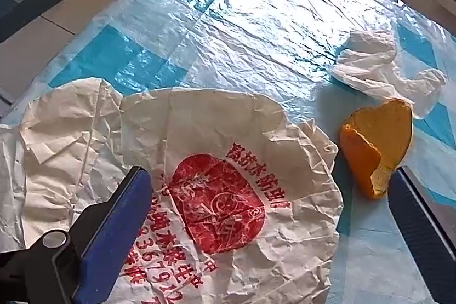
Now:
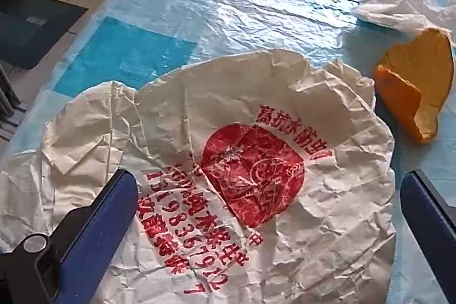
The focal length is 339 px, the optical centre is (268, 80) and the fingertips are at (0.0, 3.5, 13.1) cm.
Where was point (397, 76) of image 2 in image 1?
[361, 137]
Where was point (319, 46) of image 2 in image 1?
[295, 96]
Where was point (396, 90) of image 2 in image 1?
[358, 149]
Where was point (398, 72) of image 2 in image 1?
[362, 133]
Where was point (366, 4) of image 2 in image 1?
[343, 65]
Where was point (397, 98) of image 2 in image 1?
[358, 156]
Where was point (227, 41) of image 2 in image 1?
[215, 75]
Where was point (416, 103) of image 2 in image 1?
[375, 163]
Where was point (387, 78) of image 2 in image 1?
[351, 137]
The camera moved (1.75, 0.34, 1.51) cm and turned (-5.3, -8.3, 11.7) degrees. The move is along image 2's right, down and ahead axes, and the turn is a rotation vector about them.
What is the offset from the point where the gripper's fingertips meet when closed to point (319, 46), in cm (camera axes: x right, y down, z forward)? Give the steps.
In image 1: (295, 96)
Lens distortion: small
Corrected for the turn = (295, 96) rotated by (5.3, 8.3, -11.7) degrees = (345, 54)
Disparity in x = 345 − 319 = 26 px
Pixels from centre = 345 − 268 = 77 px
Depth = (focal length × move right − pixels from centre × move ahead) / disparity = (339 × 1.75 − 77 × 1.51) / 26 = (593.25 − 116.27) / 26 = 476.98 / 26 = 18.3 cm
Right of the camera = (x − centre x) × depth / focal length = (319 − 268) × 18.3 / 339 = 2.8 cm
Down from the camera = (y − centre y) × depth / focal length = (46 − 80) × 18.3 / 339 = -1.8 cm
From the fingertips = (right, down, depth) − fingertips = (2.8, -1.8, 18.3) − (0.0, 3.5, 13.1) = (2.8, -5.3, 5.2) cm
If I closed now, would that point be between the fingertips? no
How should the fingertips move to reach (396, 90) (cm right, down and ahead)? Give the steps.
In image 1: (358, 149)
Lens distortion: too large to triangulate
Estimated depth ≈ 15.8 cm
Right of the camera ≈ 6.3 cm
Down from the camera ≈ 0.5 cm
From the fingertips = (right, down, depth) − fingertips = (6.3, 0.5, 15.8) − (0.0, 3.5, 13.1) = (6.3, -3.0, 2.7) cm
If I closed now, would that point be between the fingertips? no
